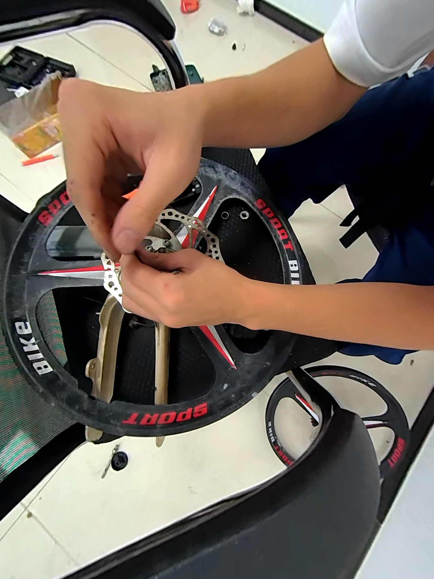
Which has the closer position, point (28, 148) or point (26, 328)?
point (26, 328)

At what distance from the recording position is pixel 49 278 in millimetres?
260

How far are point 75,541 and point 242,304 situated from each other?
92.2 cm

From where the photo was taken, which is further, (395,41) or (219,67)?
(219,67)

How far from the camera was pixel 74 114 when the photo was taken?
0.322 feet

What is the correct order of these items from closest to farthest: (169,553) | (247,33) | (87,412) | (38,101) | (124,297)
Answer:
(169,553) < (124,297) < (87,412) < (38,101) < (247,33)

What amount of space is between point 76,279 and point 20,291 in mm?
68

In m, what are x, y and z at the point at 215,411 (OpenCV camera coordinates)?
(-0.002, 0.151, 0.237)

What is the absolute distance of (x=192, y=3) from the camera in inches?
42.19

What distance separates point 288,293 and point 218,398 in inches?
6.48

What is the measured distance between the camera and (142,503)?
2.084 feet

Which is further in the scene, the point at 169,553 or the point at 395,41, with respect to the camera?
the point at 395,41

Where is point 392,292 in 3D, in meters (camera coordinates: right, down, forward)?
(0.190, 0.003, 0.206)

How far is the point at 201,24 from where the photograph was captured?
3.543 feet

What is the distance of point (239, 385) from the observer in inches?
9.96

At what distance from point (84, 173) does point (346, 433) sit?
0.778 feet

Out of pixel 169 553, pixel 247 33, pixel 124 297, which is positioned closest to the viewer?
pixel 169 553

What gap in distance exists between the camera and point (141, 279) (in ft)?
0.499

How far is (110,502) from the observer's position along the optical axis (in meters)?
0.637

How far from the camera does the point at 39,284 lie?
25.7 cm

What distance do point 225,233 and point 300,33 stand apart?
151.9 cm

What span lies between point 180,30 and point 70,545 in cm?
228.2

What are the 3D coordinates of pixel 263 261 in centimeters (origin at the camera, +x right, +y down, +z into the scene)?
(8.8, -5.2, 35.9)
